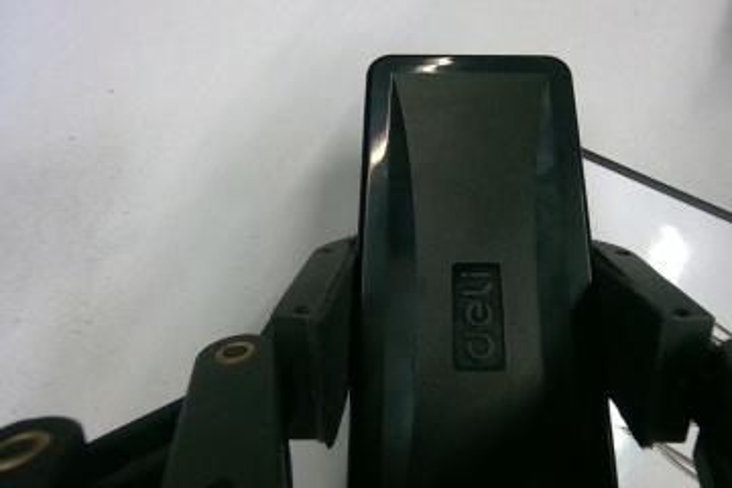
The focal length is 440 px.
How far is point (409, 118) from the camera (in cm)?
9.2
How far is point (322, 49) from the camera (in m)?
0.165
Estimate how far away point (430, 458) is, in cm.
7.2
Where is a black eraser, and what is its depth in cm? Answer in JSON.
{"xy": [472, 275], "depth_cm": 8.2}
